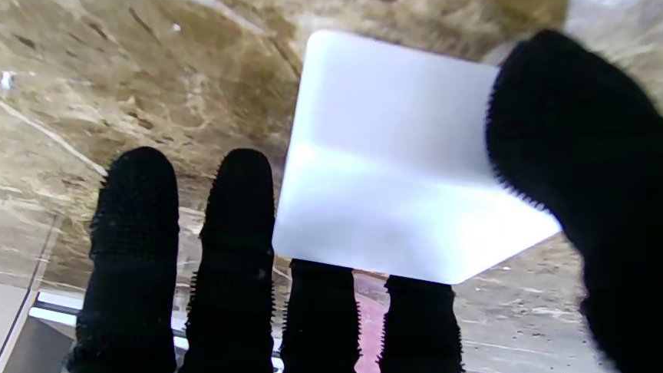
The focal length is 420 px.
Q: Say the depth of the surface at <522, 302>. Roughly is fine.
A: around 236 mm
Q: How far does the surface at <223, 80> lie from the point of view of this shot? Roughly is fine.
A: around 104 mm
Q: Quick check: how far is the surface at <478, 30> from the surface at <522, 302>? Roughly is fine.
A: around 196 mm
